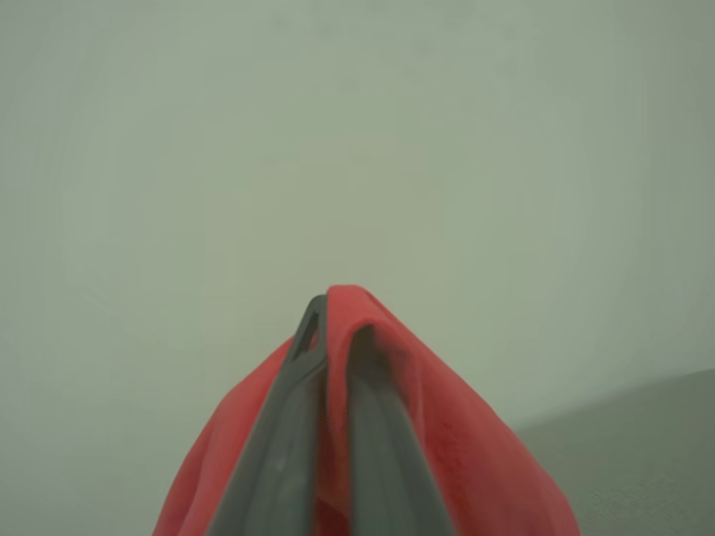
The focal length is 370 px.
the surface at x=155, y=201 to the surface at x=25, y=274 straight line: 142 mm
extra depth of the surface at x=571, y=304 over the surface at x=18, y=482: 180 mm
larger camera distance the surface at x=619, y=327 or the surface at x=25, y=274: The surface at x=619, y=327
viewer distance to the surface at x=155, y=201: 359 mm
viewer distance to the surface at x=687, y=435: 441 mm
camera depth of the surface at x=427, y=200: 444 mm
